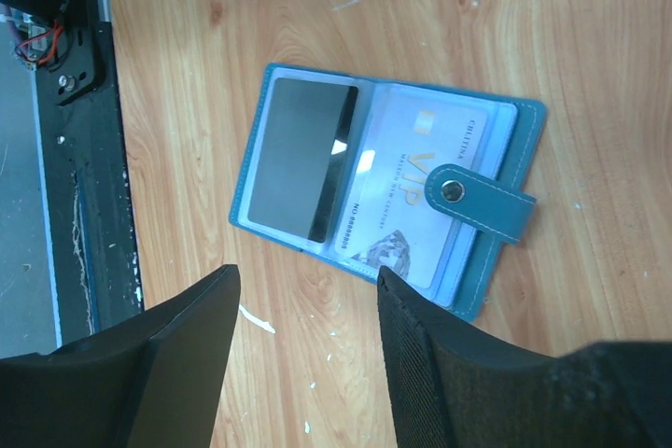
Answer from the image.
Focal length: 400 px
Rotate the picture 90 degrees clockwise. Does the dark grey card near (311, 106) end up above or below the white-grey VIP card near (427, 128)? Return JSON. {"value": "above"}
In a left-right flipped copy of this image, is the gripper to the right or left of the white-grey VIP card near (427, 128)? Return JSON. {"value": "right"}
